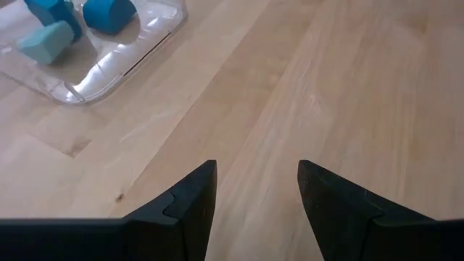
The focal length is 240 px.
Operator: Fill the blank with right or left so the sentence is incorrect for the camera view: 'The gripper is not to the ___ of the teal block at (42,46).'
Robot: right
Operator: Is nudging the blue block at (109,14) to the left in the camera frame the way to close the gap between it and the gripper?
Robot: no
